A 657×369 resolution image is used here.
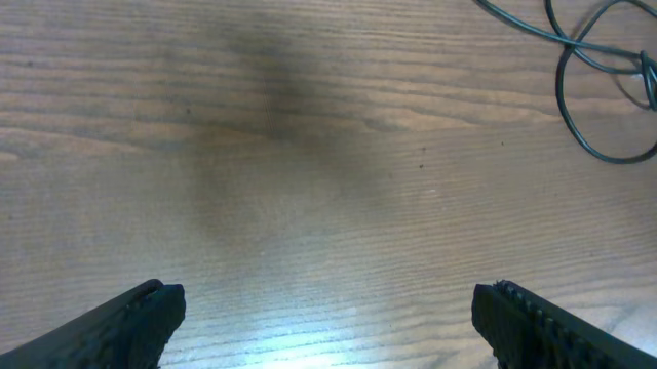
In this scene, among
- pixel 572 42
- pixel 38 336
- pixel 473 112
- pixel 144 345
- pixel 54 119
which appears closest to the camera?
pixel 144 345

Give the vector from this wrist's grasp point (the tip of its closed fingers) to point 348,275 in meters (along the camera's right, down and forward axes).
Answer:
(0.014, 0.034, 0.154)

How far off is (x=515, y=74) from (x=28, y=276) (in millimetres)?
414

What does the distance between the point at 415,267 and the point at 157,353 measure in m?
0.21

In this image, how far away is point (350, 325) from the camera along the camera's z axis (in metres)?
0.24

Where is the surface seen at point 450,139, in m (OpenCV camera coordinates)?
(0.102, -0.039, 0.288)

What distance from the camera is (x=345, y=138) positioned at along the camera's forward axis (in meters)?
0.27

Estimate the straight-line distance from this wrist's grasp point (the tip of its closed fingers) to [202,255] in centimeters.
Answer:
16.1

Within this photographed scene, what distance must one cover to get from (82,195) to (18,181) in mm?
38

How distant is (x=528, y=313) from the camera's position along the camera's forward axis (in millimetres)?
71

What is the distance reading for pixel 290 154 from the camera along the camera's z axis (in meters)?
0.25

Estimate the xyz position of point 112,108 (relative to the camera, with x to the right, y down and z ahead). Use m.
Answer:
(-0.154, -0.054, 0.232)

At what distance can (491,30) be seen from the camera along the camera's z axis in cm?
31.8

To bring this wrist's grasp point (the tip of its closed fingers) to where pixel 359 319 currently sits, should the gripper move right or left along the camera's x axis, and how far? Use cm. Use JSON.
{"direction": "right", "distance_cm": 2.2}

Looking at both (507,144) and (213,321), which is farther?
(507,144)

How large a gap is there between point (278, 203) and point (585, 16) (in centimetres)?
37.8

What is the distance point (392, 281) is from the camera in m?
0.26

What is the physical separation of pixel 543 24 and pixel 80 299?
46.0cm

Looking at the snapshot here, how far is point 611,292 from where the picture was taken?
0.30 meters

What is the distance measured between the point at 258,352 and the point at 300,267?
0.207ft

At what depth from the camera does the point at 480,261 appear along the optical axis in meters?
0.28

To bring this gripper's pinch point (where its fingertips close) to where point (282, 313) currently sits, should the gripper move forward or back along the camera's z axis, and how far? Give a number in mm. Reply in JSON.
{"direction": "forward", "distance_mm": 139}

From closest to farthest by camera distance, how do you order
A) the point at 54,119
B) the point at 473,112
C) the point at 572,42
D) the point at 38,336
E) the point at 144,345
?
the point at 144,345 < the point at 38,336 < the point at 54,119 < the point at 473,112 < the point at 572,42

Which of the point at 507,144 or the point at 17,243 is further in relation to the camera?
the point at 507,144

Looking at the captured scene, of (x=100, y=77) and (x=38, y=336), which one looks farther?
(x=100, y=77)

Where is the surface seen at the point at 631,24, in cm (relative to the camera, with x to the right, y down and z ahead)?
(33.0, -17.7, 36.3)

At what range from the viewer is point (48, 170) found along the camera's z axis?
0.22 m
